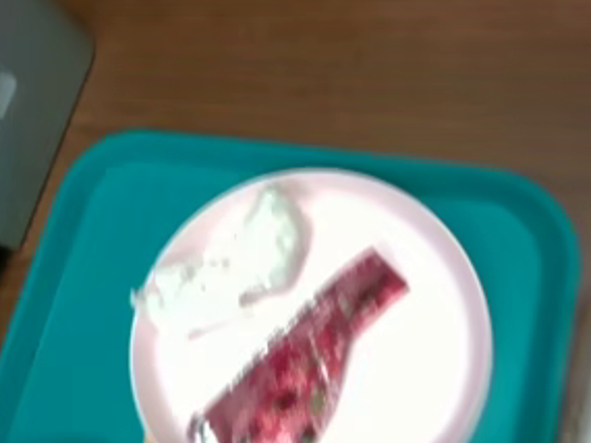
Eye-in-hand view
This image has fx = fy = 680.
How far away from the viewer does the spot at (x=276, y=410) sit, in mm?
about 329 millimeters

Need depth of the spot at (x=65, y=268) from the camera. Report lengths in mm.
about 415 millimeters

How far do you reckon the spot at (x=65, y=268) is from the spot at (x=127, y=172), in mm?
about 73 millimeters

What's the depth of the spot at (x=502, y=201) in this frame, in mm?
about 363 millimeters

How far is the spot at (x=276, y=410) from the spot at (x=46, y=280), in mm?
about 175 millimeters

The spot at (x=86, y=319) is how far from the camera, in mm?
about 398 millimeters

